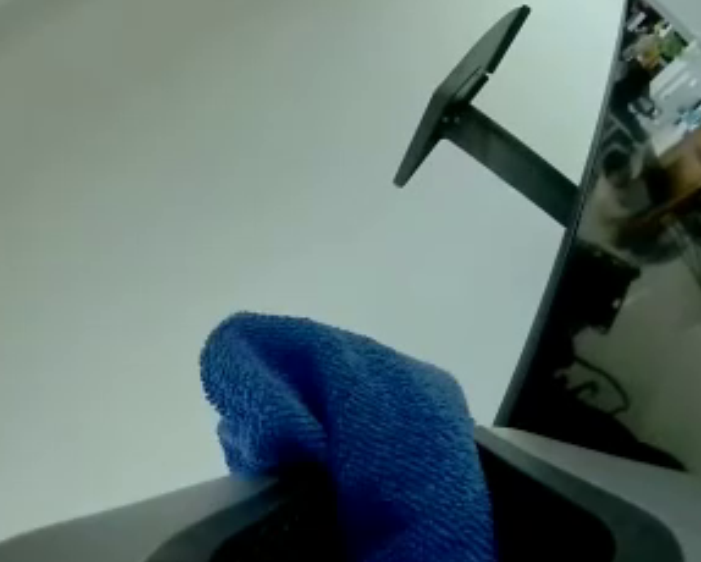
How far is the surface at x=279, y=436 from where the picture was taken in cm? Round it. 9 cm
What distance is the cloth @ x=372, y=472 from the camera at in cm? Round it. 8 cm
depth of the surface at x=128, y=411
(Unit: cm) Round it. 51 cm
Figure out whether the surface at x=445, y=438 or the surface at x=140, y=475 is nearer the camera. The surface at x=445, y=438
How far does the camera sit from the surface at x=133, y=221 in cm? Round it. 59 cm
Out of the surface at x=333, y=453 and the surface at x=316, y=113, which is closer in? The surface at x=333, y=453
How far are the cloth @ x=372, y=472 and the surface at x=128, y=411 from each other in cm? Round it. 56 cm
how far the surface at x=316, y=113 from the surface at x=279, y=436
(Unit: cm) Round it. 75 cm
